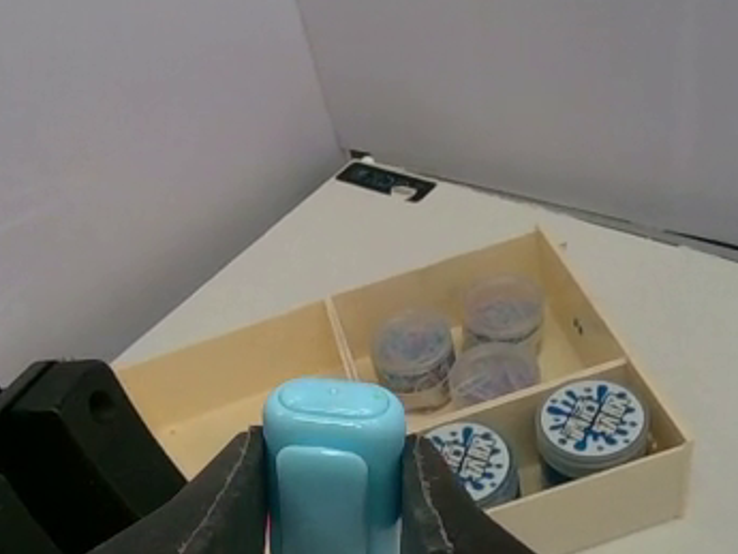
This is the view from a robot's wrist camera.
The straight-line distance between the gripper tips and the blue pen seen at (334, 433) is 2 cm.
